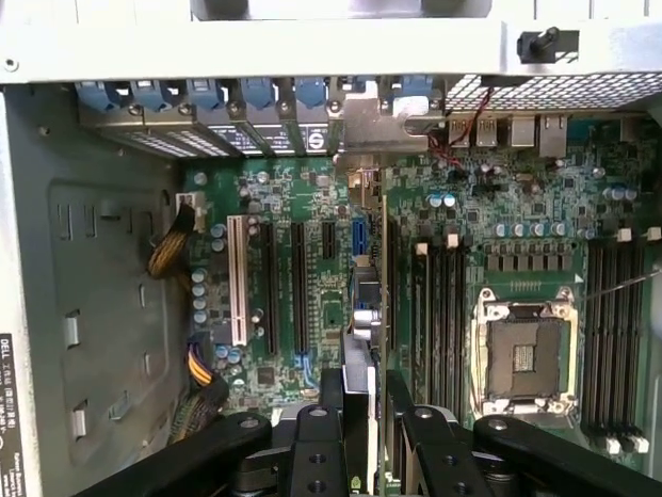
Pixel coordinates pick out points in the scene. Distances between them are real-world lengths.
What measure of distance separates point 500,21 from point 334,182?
0.163 metres

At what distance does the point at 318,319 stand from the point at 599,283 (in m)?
0.197

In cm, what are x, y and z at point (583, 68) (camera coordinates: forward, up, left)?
(13.2, 5.7, -8.0)

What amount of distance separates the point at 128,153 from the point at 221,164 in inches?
2.84

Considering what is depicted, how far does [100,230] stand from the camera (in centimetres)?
18.9

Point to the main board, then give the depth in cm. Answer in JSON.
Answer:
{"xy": [522, 206], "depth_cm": 28.5}

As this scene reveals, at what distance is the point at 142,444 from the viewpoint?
22.2 centimetres

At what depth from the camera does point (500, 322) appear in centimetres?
28.8

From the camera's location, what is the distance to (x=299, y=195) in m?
0.282

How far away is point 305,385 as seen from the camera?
29.2 centimetres

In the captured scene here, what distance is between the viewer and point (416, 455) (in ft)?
0.286

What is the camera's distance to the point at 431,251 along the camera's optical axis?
27.5 centimetres

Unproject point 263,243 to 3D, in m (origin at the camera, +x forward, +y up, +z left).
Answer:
(0.277, 0.003, 0.044)

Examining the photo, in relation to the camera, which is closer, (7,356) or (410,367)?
(7,356)

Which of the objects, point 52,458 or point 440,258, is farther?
point 440,258

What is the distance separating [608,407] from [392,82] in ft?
0.930

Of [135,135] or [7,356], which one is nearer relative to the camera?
[7,356]

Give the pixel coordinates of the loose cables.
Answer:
[176,250]

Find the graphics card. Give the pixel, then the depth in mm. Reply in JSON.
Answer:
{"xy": [358, 367], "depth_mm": 137}

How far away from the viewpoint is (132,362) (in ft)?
0.705
